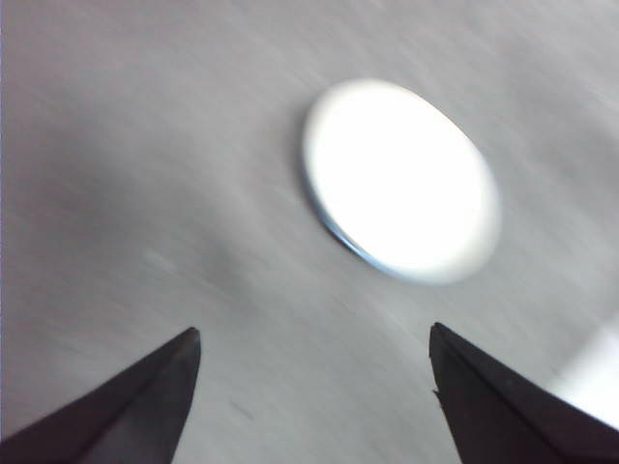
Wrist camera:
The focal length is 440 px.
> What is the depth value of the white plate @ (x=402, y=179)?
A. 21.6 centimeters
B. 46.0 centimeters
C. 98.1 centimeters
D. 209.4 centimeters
B.
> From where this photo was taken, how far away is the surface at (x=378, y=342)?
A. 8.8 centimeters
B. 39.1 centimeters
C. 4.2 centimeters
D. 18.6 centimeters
B.
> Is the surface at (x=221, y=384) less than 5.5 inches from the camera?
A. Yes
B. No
B.
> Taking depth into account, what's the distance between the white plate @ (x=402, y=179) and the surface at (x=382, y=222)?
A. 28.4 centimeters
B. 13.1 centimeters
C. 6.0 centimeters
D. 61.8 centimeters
C.
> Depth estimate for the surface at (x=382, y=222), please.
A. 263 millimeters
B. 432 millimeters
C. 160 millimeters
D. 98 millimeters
B.
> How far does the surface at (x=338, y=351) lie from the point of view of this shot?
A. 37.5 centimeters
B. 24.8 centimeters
A.
